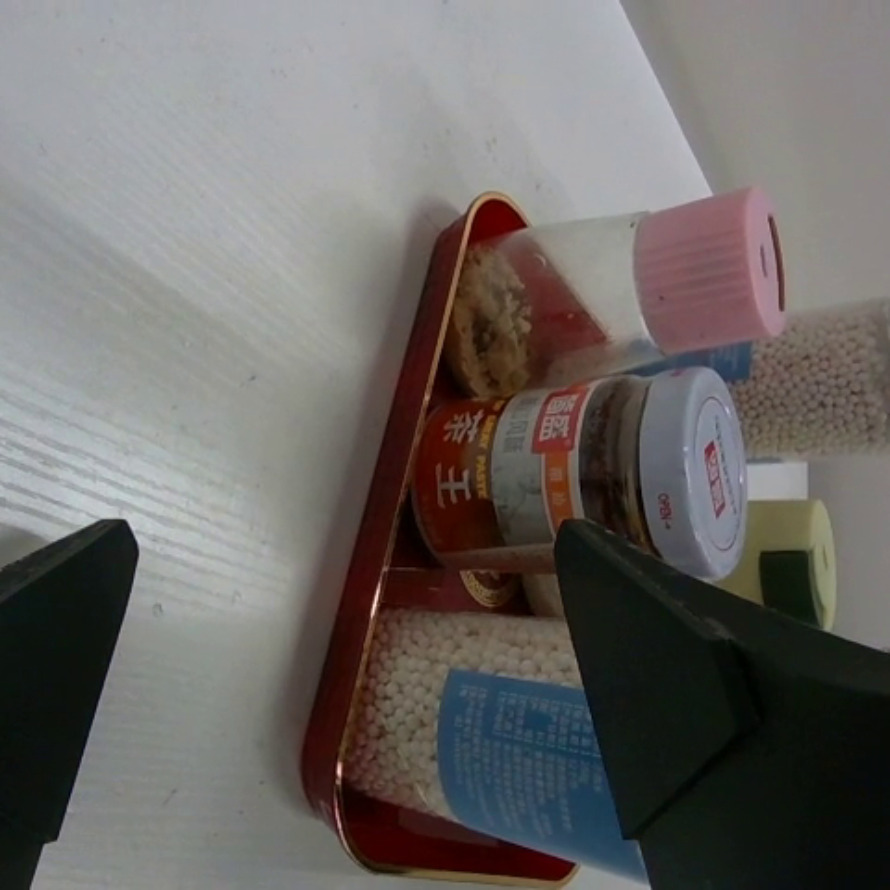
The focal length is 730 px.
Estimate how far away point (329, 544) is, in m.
0.23
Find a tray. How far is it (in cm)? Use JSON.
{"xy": [375, 559], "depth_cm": 22.0}
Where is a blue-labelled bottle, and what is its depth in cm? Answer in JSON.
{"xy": [527, 744], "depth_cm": 17.3}
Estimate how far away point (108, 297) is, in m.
0.18
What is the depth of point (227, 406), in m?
0.20
